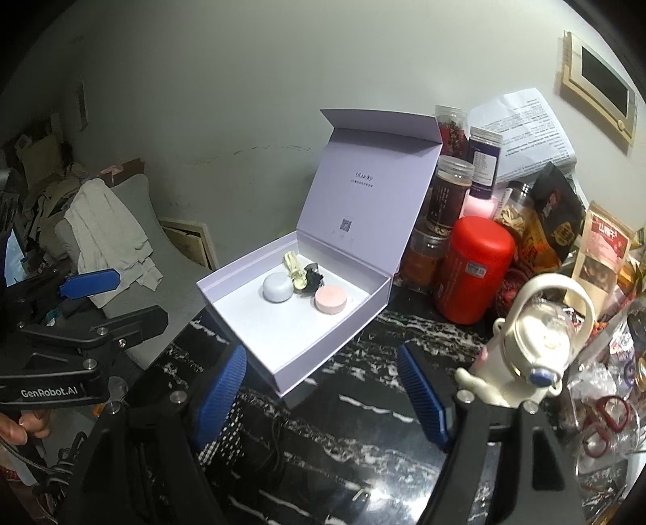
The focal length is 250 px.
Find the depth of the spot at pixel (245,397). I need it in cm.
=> Its depth is about 28.7 cm.
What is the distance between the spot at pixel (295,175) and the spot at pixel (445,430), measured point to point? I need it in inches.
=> They're about 25.2 in apart.
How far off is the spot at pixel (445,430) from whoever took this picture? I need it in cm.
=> 6.1 cm.
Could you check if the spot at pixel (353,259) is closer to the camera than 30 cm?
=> no
